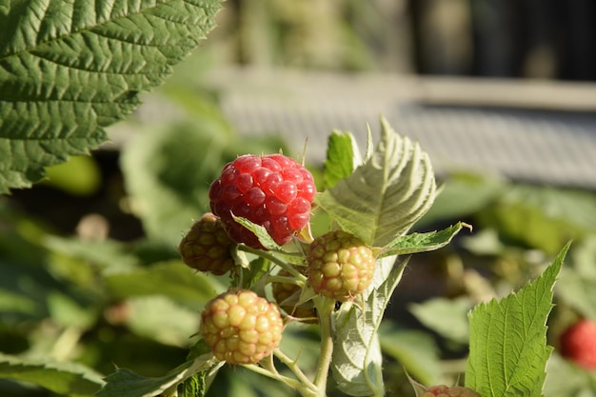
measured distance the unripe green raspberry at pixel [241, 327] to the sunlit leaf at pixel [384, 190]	3 cm
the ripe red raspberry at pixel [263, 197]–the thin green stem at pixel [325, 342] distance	3 cm
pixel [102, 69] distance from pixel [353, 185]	7 cm
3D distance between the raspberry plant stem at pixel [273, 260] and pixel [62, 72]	6 cm
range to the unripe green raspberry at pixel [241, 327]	24 cm
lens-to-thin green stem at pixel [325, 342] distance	26 cm
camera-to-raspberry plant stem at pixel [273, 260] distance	26 cm
